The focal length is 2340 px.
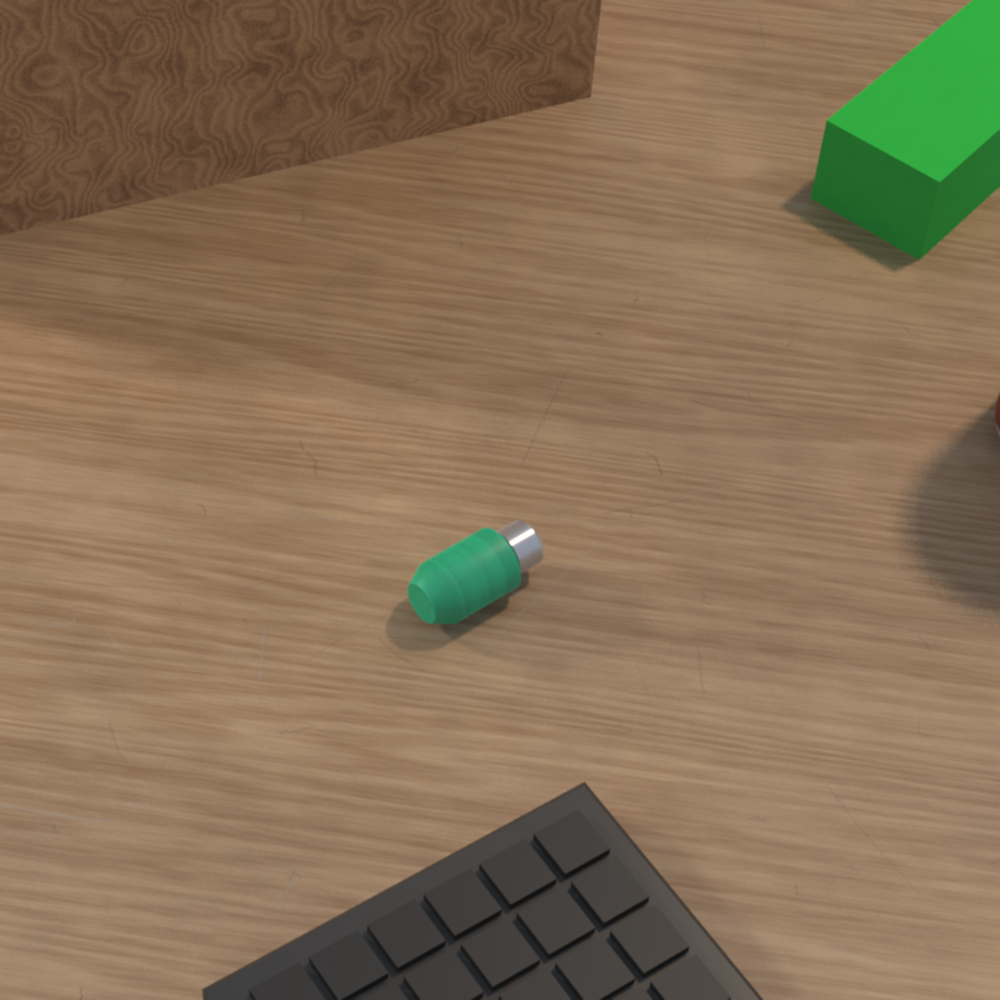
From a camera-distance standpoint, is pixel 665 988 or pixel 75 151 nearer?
pixel 665 988

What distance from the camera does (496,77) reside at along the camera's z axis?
90.0 centimetres

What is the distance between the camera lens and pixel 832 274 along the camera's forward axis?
86.9cm

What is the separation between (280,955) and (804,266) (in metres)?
0.352

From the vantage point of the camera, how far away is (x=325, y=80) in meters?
0.866

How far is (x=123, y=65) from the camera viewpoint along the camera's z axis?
0.823 m

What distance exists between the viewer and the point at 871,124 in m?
0.867

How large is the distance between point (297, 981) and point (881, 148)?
0.391 m

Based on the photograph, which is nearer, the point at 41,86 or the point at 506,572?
the point at 506,572

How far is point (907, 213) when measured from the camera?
0.867m

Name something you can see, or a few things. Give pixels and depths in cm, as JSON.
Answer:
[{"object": "plug", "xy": [474, 572], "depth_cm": 73.8}]

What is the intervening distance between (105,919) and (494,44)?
1.248 feet

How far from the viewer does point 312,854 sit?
0.690 meters

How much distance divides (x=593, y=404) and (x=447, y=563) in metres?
0.108

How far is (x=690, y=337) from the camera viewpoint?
2.764ft

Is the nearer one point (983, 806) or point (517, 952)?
point (517, 952)

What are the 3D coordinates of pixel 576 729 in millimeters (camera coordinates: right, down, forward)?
(24, 71, 725)

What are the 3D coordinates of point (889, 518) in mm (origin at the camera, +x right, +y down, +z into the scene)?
(132, 6, 790)
